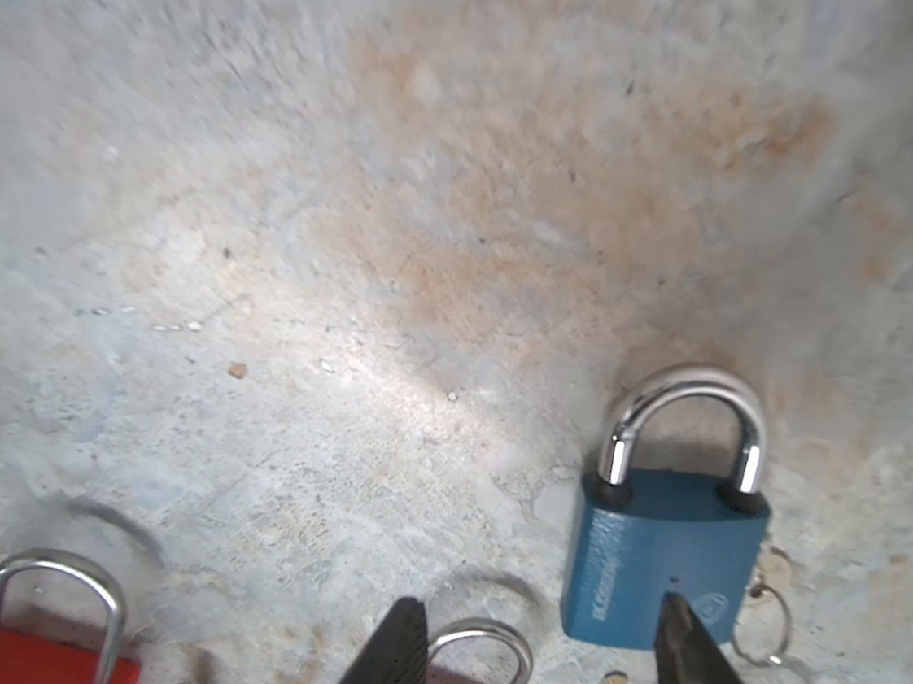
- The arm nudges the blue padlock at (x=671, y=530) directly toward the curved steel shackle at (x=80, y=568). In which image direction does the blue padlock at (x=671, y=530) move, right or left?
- left
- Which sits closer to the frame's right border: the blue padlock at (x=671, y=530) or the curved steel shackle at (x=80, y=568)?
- the blue padlock
